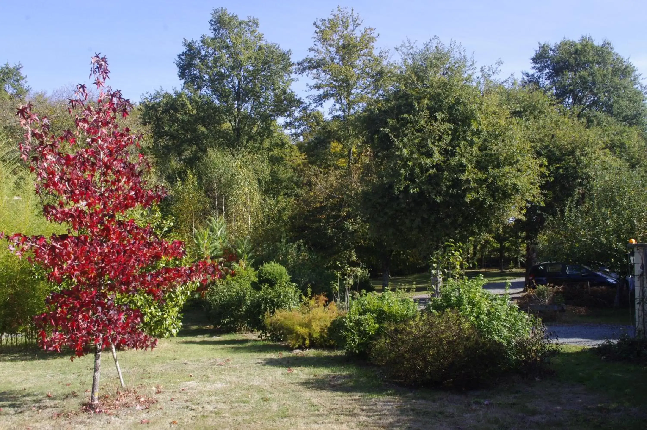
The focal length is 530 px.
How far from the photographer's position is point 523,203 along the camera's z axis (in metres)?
17.2

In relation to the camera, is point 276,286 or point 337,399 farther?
point 276,286

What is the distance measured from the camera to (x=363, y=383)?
26.3 ft

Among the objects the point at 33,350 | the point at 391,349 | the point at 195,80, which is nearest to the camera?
the point at 391,349

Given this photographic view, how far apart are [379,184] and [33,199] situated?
9.96 m

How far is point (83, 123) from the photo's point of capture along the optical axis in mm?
6836

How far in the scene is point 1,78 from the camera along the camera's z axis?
4353 cm

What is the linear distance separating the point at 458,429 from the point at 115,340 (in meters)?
4.30

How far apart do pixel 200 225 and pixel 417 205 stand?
13948 mm

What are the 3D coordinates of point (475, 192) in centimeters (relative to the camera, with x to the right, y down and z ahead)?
(451, -66, 1566)

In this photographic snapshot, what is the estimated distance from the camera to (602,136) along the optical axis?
24938mm

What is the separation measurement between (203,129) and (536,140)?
65.1ft

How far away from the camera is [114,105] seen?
7.11 metres

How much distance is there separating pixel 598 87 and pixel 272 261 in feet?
95.5

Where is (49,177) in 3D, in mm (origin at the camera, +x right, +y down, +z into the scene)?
(-3389, -459, 6527)

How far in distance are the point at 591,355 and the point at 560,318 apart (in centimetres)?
544

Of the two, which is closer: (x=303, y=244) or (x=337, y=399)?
(x=337, y=399)

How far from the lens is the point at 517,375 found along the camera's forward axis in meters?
7.92

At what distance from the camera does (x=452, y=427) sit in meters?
5.75

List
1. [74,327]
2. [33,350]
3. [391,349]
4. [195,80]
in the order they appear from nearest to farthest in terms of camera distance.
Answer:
[74,327], [391,349], [33,350], [195,80]

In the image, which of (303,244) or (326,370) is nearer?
(326,370)

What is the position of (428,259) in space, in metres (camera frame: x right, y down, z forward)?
(3.72, 1.57, 18.72)

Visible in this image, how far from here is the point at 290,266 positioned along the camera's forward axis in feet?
66.1
